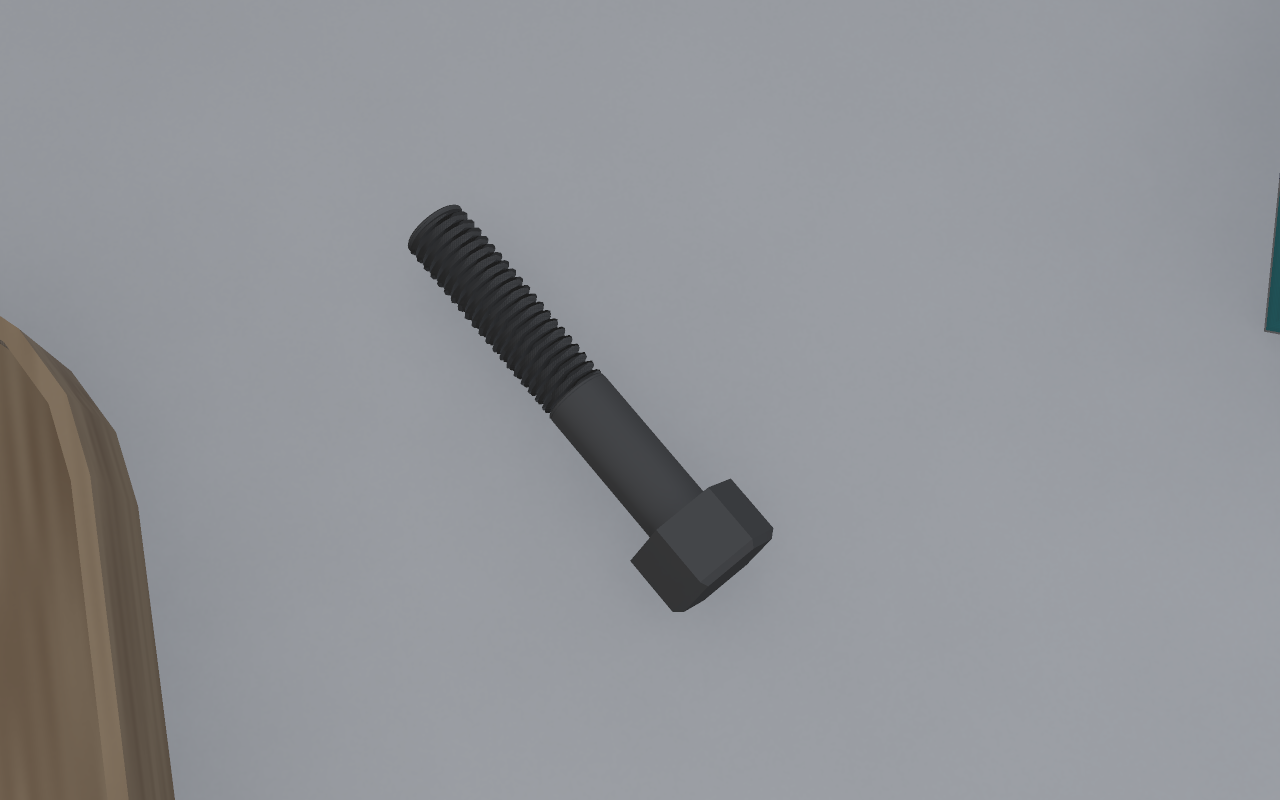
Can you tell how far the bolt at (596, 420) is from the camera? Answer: About 220 millimetres
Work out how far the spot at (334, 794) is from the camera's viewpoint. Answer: About 220 millimetres
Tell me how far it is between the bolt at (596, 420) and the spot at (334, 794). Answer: About 62 millimetres
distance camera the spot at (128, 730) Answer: About 205 millimetres
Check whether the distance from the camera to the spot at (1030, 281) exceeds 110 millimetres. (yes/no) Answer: Yes
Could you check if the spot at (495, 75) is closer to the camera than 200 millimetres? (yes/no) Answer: No
